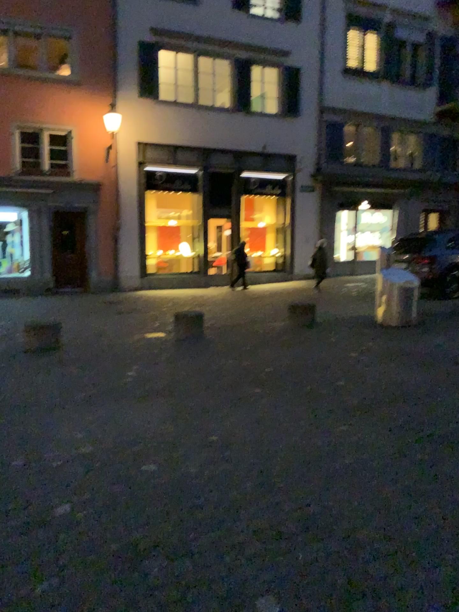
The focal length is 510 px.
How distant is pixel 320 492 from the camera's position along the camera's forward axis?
2729mm

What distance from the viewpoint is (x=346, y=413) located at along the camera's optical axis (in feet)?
13.4

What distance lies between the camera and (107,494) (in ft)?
9.06

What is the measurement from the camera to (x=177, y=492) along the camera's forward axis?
2.77 meters

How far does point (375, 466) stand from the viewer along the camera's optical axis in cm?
306

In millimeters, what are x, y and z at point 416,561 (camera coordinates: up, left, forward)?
(-1092, -780, 2107)

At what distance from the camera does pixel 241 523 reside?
2.42m

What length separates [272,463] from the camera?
3119 mm

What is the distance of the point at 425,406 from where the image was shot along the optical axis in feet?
13.6

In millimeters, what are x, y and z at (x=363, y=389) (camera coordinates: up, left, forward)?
(-849, -1267, 4758)

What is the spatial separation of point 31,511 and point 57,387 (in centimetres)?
248

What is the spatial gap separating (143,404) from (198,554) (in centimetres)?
237

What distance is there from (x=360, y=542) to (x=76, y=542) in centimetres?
128

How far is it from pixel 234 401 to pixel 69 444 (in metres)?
1.50

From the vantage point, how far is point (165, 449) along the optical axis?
11.1ft

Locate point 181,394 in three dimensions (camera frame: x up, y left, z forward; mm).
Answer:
(-889, 437, 4730)

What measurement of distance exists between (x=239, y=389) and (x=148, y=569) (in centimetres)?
281
